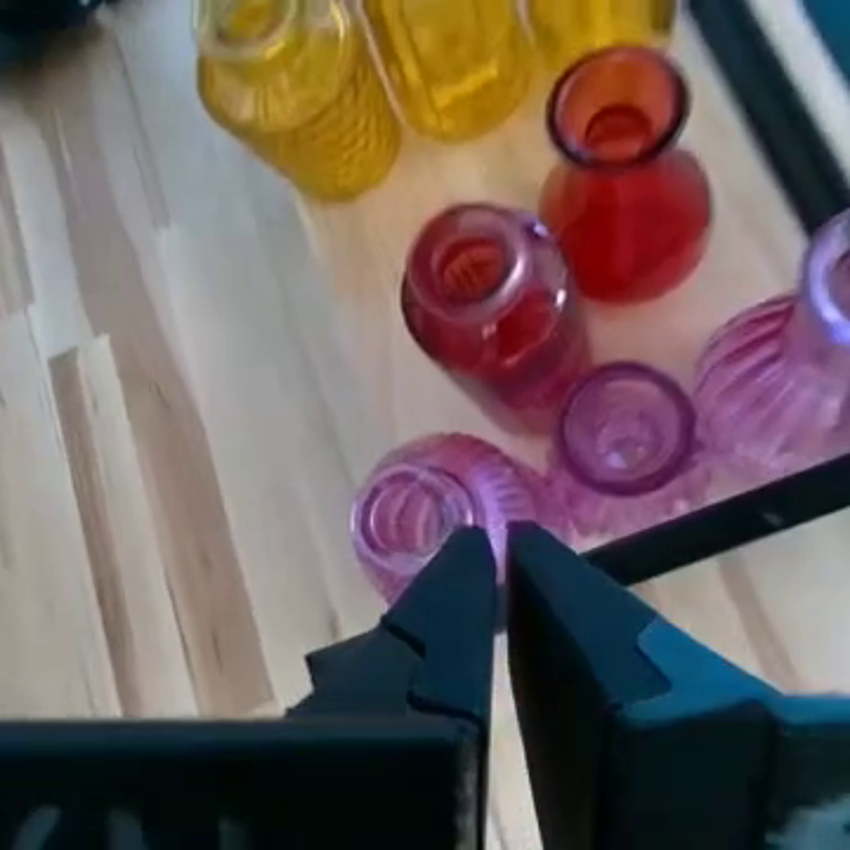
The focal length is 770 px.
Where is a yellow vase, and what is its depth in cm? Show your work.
Pixel: (289, 81)
Edge pixels: (201, 100), (386, 100)
Apparent size = 386 − 201 = 185 px
True size ≈ 7.7 cm
Distance = focal length × true size / apparent size = 770 × 7.7 / 185 = 32.0 cm
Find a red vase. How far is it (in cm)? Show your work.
Pixel: (487, 286)
Edge pixels: (447, 370), (558, 254)
Apparent size = √((558 − 447)² + (370 − 254)²) = 161 px
True size ≈ 4.5 cm
Distance = focal length × true size / apparent size = 770 × 4.5 / 161 = 21.5 cm
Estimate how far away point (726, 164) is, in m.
0.327
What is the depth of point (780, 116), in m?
0.347
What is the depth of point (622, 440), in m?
0.209
